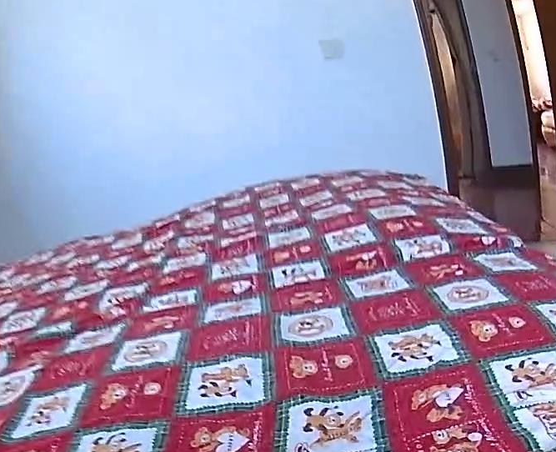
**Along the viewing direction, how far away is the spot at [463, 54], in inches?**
150 in.

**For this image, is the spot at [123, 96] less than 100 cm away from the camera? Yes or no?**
No.

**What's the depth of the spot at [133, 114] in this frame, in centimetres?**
223 cm.

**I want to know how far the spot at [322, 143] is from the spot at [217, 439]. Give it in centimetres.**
202 cm.

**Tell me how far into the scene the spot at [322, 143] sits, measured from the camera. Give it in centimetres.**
233 cm.

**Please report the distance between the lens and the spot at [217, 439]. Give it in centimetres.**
40 cm.

